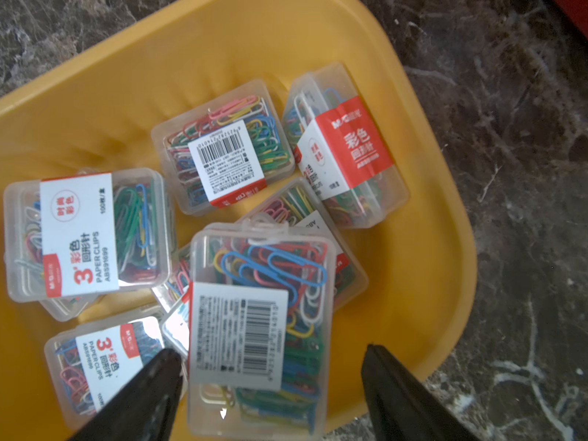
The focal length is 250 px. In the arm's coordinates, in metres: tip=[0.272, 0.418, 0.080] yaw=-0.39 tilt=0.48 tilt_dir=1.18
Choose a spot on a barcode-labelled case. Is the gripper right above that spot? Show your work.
Barcode-labelled case: at (259, 305)
Going straight down, the gripper lands at: (273, 359)
Offset right in the picture ~ -0.004 m
Offset up in the picture ~ 0.024 m
Picture right, in the arm's axes = (cos(yaw), sin(yaw)) = (cos(-0.39), sin(-0.39)) = (0.925, -0.380)
Picture up, in the arm's axes = (-sin(yaw), cos(yaw)) = (0.380, 0.925)
Move = offset right * picture right + offset up * picture up = -0.004 * (0.925, -0.380) + 0.024 * (0.380, 0.925) = (0.005, 0.024) m
Goal = tip + move = (0.272, 0.418) + (0.005, 0.024) = (0.277, 0.442) m
Length of the move = sqrt(0.005**2 + 0.024**2) = 0.025 m
Lined up (within 0.02 m)? 0.025 >= 0.02, so no
